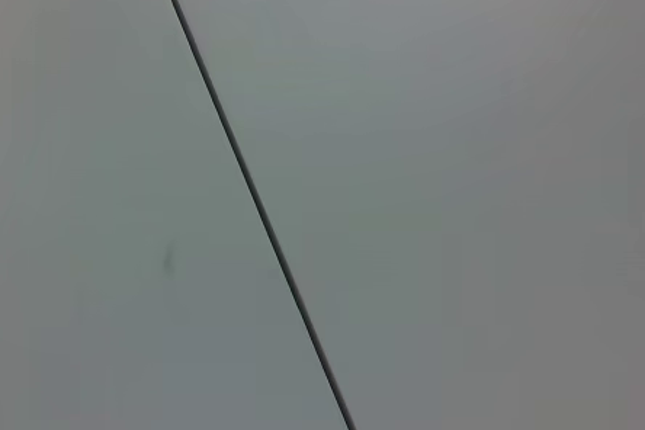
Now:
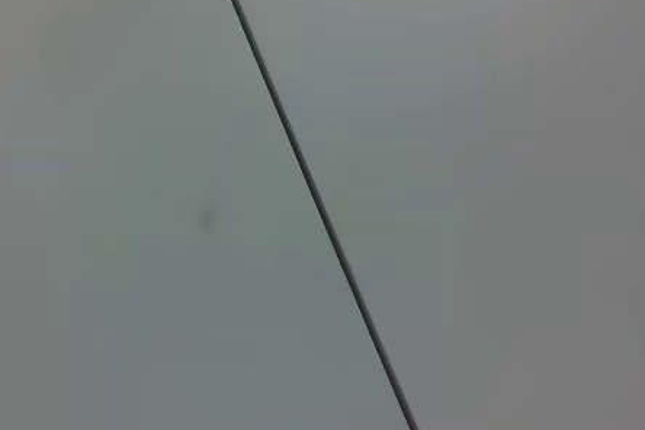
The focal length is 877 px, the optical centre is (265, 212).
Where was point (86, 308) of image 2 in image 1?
[50, 346]
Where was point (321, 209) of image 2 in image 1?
[275, 248]
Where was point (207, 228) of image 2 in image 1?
[166, 268]
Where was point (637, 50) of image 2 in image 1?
[569, 95]
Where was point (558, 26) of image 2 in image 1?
[496, 74]
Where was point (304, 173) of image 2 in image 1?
[259, 214]
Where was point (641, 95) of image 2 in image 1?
[573, 137]
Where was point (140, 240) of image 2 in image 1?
[102, 280]
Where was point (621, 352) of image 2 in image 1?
[556, 380]
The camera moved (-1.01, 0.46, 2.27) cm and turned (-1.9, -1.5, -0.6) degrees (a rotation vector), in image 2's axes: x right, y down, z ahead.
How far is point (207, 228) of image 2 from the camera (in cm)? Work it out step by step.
Same point in image 1: (166, 268)
Lens distortion: small
Corrected for the turn = (166, 268) rotated by (1.9, 1.5, 0.6) degrees = (189, 238)
Parallax in x = 189 − 207 = -18 px
Pixels from centre = 189 − 265 = -76 px
Depth = (focal length × move right − pixels from centre × move ahead) / parallax = (877 × (-1.01) − (-76) × 2.27) / (-18) = (-885.77 − (-172.52)) / (-18) = -713.25 / (-18) = 39.6 cm
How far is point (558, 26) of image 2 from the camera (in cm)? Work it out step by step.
Same point in image 1: (496, 74)
Lens distortion: small
Corrected for the turn = (496, 74) rotated by (1.9, 1.5, 0.6) degrees = (524, 45)
Parallax in x = 524 − 558 = -34 px
Pixels from centre = 524 − 265 = 259 px
Depth = (focal length × move right − pixels from centre × move ahead) / parallax = (877 × (-1.01) − 259 × 2.27) / (-34) = (-885.77 − 587.93) / (-34) = -1473.7 / (-34) = 43.3 cm
